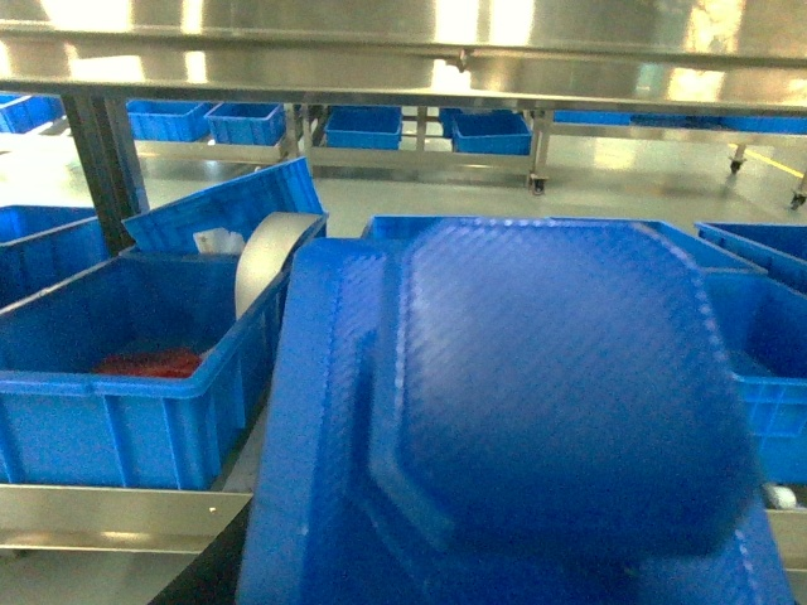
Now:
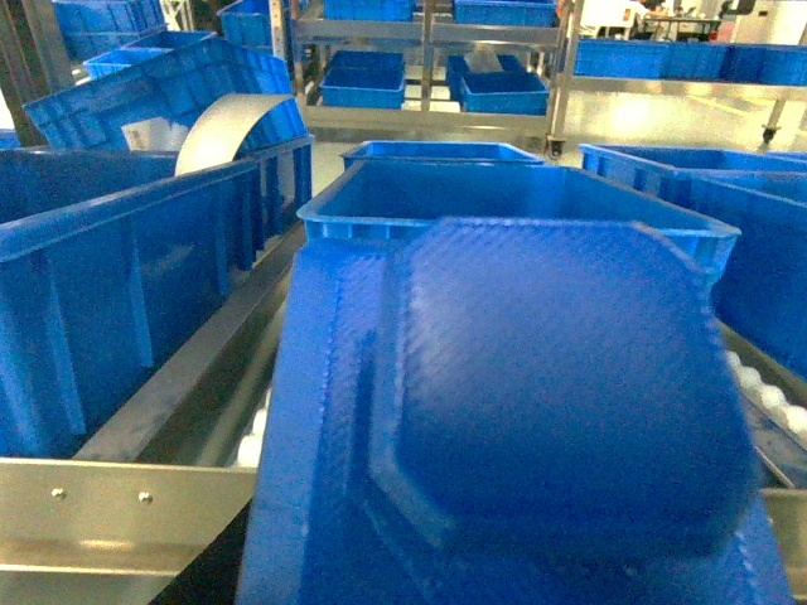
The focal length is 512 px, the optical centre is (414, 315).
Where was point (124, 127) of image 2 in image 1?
[194, 235]
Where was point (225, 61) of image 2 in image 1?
[269, 187]
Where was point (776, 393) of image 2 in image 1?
hidden
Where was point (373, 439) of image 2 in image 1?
on the gripper
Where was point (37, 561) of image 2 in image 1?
[196, 548]
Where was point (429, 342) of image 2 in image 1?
moved
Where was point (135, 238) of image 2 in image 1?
[239, 355]
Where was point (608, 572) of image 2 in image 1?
on the gripper
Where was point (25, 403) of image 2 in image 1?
[197, 462]
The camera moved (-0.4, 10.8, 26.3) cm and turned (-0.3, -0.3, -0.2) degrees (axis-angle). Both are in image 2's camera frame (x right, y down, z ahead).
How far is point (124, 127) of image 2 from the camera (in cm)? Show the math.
Match in image 1: (194, 235)
Lens distortion: small
Corrected for the turn = (194, 235) rotated by (0.3, 0.3, 0.2) degrees = (197, 232)
Shift in y = 232 - 127 = 105 px
Pixels from centre = 232 - 315 = -83 px
Depth = (focal length * move down - pixels from centre * move ahead) / shift = (512 * 10.8 - (-83) * 26.3) / 105 = (5529.6 - (-2182.9)) / 105 = 7712.5 / 105 = 73.5 cm
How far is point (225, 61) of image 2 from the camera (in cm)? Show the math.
Match in image 1: (269, 187)
Lens distortion: small
Corrected for the turn = (269, 187) rotated by (0.3, 0.3, 0.2) degrees = (272, 184)
Shift in y = 184 - 61 = 123 px
Pixels from centre = 184 - 315 = -131 px
Depth = (focal length * move down - pixels from centre * move ahead) / shift = (512 * 10.8 - (-131) * 26.3) / 123 = (5529.6 - (-3445.3)) / 123 = 8974.9 / 123 = 73.0 cm
